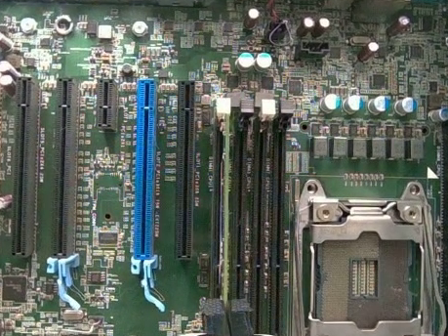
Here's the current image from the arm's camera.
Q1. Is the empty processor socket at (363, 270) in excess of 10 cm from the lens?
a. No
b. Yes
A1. b. Yes

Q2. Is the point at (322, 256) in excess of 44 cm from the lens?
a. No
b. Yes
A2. a. No

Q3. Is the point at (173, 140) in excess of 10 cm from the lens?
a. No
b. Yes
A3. b. Yes

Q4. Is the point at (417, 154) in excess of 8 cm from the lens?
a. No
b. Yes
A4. b. Yes

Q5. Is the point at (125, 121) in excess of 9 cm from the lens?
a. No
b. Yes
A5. b. Yes

